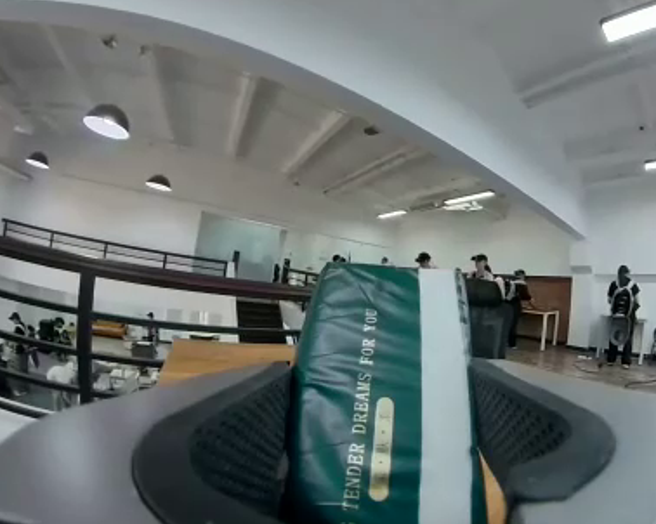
Operator: Say how far the surface at (136, 269) is from the surface at (557, 340). Give it in centimeters.
Robot: 605
Operator: Need the closer of the surface at (557, 340) and the surface at (429, 56) to the camera.
Robot: surface at (429, 56)
Operator: Is the surface at (460, 165) more distant from the camera than 300 centimetres?
Robot: Nope
Operator: Identify whichever of the surface at (556, 198) and the surface at (136, 269) lies farther from the camera.
Robot: surface at (556, 198)
